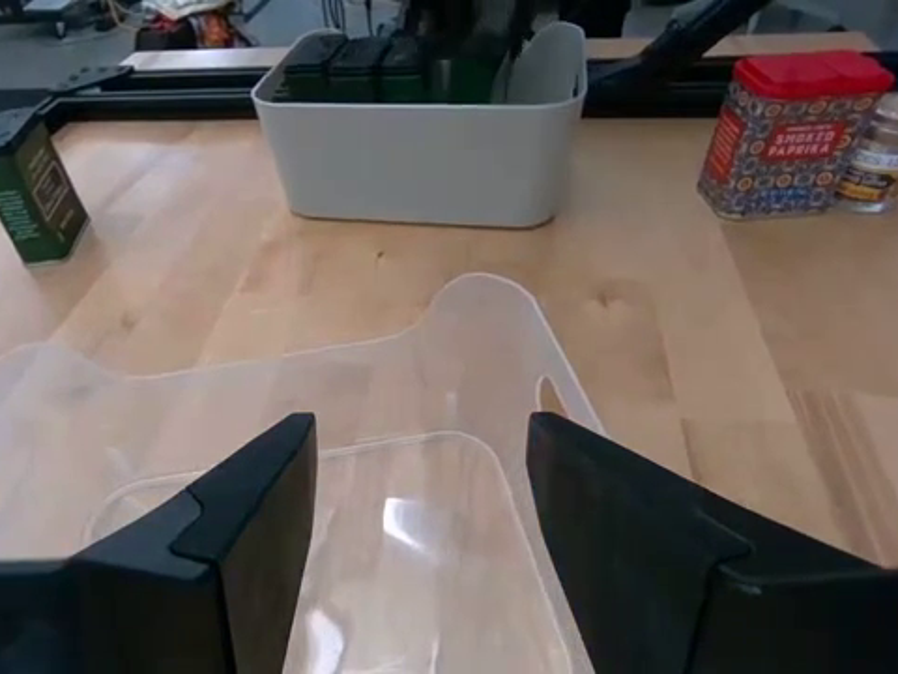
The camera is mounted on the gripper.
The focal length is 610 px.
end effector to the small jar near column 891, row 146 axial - 25.3cm
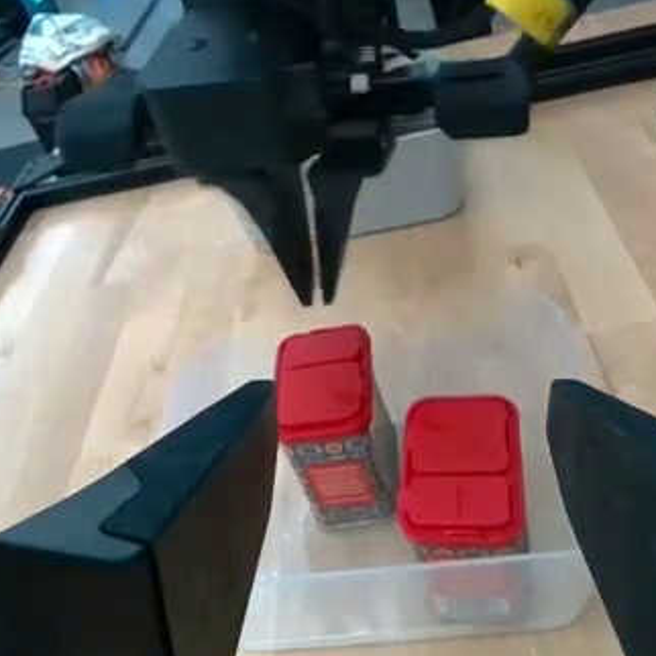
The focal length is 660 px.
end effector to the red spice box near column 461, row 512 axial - 10.6cm
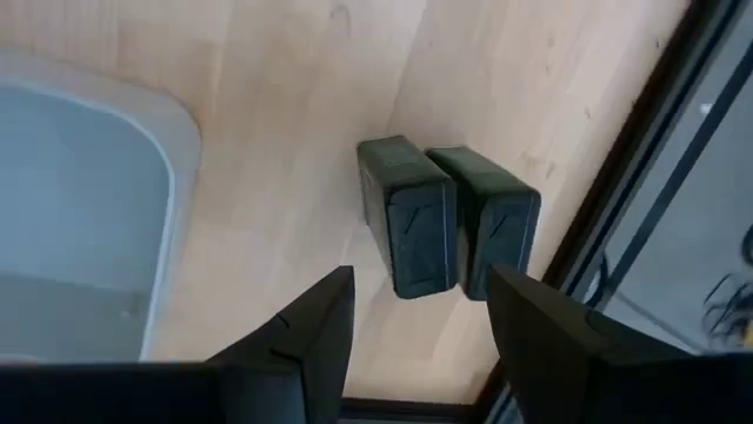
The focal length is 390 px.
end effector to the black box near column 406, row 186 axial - 5.3cm
